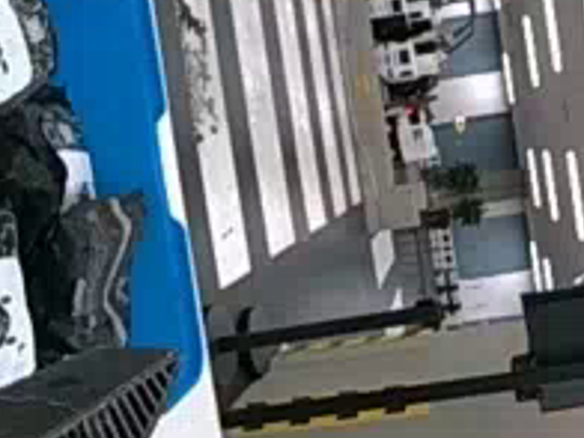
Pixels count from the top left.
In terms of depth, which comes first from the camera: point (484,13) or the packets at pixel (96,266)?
It looks like the packets at pixel (96,266) is nearer.
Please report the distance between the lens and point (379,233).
Its depth is about 24.9 ft.
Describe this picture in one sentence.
Seen at a tilt, a blue container with a white edge holds dark and white items on the left, next to a surface showing street markings such as white crossing stripes, with black bars near the bottom.
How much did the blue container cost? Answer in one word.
Unknown
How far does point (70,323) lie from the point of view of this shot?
About 1.4 ft from the camera.
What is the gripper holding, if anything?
The gripper doesn't appear to be holding anything.
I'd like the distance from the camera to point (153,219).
I'd estimate 1.6 ft.
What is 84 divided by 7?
It is 12.
